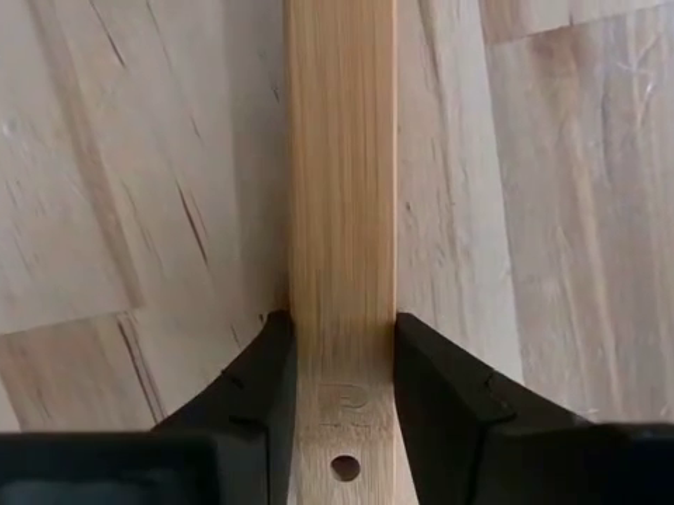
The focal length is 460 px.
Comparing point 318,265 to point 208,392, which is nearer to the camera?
point 208,392

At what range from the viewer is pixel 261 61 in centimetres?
9.5

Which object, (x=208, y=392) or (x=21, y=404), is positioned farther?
(x=21, y=404)

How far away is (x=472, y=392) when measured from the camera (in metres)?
0.069

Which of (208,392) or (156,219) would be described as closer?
(208,392)

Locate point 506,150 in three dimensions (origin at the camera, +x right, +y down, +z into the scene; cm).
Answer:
(3.7, -2.2, 10.2)

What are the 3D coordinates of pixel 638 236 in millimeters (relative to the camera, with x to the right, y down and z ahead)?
(68, -4, 108)

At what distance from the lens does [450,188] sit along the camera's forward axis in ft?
0.340

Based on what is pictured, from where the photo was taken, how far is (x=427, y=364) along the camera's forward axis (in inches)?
3.11

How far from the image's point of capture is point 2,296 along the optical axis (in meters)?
0.106

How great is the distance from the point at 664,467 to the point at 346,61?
0.257 feet

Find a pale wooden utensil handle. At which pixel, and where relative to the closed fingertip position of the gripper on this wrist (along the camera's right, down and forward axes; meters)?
(340, 183), offset (-0.002, -0.033, -0.018)

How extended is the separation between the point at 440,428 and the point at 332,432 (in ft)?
0.108

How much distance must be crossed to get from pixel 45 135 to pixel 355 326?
3.20 inches

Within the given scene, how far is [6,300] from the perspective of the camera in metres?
0.106

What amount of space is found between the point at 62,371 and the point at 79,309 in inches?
0.71

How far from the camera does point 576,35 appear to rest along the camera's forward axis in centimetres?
9.7

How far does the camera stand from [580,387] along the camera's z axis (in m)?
0.116
